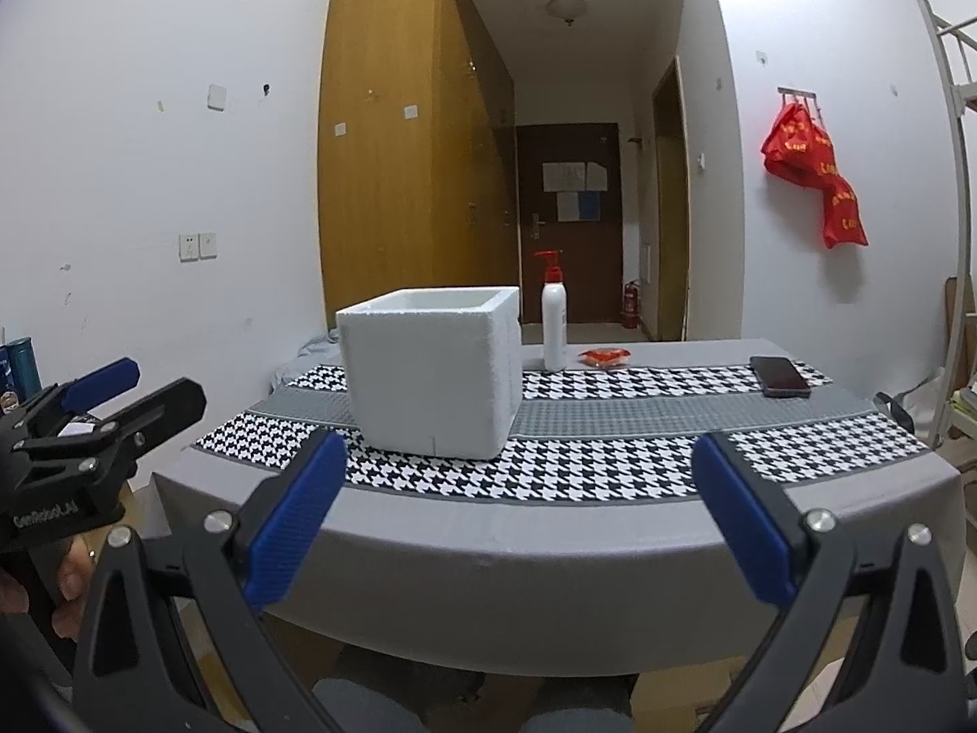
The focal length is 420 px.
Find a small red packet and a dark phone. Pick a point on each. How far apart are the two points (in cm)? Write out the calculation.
Small red packet: at (602, 358), depth ≈ 69.8 cm
Dark phone: at (779, 379), depth ≈ 55.0 cm
Difference across the image ≈ 26.4 cm
Depth difference = 69.8 - 55.0 = 14.8 cm
Total distance = √(difference across the image² + depth difference²) = √(26.4² + 14.8²) = 30.3 cm
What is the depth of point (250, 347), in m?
1.323
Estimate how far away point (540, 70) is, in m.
3.618
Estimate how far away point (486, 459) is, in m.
0.421
